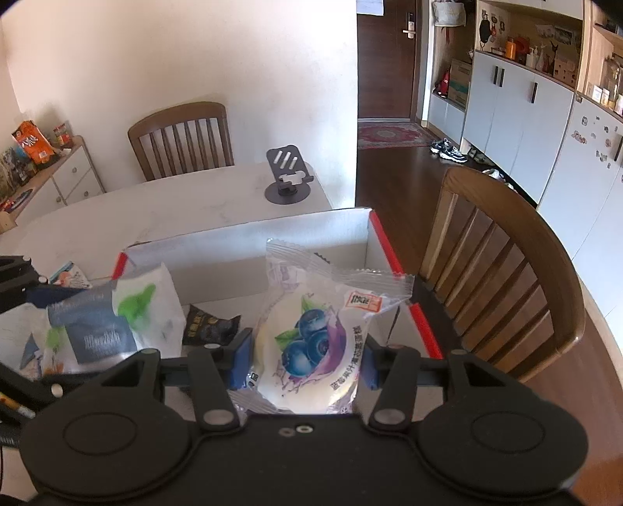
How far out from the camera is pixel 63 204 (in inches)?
34.11

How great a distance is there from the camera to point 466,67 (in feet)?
5.407

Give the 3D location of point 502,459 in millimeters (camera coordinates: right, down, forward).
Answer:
(36, 36, 35)

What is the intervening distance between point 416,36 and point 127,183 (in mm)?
2787

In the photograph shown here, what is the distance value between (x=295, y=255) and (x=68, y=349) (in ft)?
0.469

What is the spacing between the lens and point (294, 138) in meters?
1.212

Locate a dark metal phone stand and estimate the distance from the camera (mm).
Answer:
(288,179), 455 mm

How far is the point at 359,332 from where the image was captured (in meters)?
0.121

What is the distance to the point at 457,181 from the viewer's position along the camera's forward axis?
21.17 inches

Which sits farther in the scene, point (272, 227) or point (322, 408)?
point (272, 227)

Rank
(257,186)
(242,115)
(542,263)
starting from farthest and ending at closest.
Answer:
(242,115)
(257,186)
(542,263)

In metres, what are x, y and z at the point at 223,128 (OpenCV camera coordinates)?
(-0.330, -0.555, 1.043)

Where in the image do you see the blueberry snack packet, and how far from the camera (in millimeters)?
(312, 339), 119 millimeters

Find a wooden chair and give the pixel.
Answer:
(502, 280)

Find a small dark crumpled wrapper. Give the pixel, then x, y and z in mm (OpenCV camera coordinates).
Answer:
[210,323], at (-101, 61, 294)

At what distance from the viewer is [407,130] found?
8.218ft

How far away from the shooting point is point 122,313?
0.428 feet

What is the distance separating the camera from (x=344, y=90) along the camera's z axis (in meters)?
1.067

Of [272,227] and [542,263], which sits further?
[542,263]

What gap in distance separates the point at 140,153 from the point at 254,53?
0.640m

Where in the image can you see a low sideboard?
(58,175)

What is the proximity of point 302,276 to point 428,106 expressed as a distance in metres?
3.076
